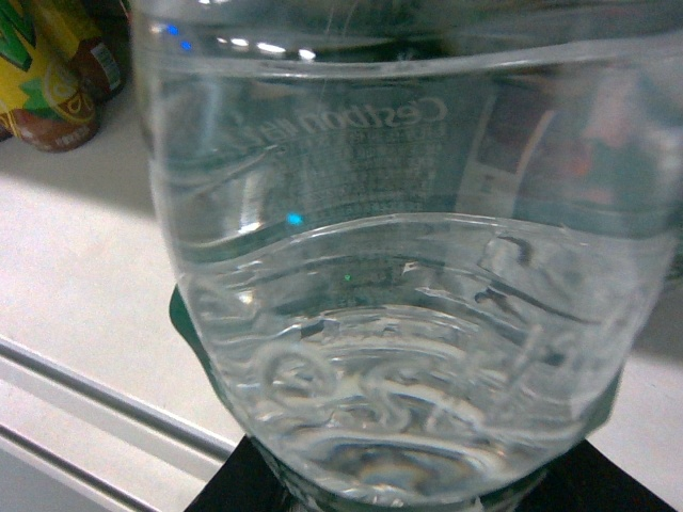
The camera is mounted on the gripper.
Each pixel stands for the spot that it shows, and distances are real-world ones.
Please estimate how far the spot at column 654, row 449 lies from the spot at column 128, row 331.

0.27 m

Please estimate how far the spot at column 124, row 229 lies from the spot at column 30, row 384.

0.11 m

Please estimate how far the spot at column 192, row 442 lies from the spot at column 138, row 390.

0.04 m

